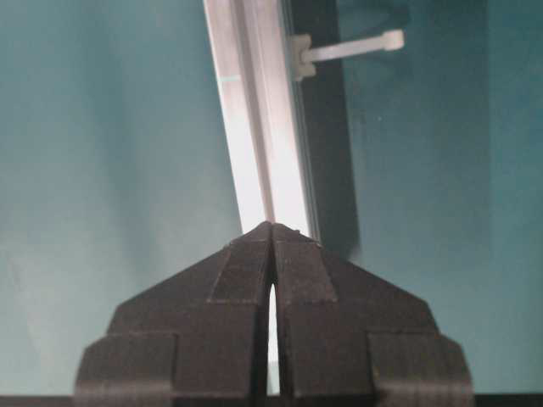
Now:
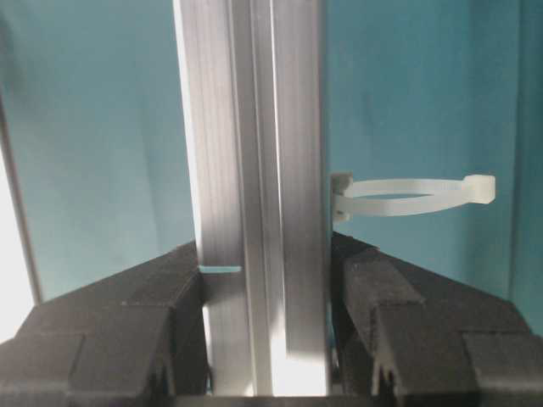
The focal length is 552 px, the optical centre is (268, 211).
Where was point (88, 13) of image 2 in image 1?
out of view
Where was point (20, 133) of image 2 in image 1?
out of view
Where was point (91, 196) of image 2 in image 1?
out of view
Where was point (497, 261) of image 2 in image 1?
out of view
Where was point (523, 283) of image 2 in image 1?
out of view
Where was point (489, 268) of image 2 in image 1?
out of view
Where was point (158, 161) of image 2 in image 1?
out of view
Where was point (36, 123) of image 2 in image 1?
out of view
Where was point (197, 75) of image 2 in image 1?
moved
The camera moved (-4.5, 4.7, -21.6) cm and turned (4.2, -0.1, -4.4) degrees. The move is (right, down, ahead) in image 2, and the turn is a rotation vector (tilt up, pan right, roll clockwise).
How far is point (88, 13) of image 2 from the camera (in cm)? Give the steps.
In image 1: out of view, so can't triangulate
Depth ≈ 47.1 cm
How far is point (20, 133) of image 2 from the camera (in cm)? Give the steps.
In image 1: out of view, so can't triangulate
Depth ≈ 51.0 cm
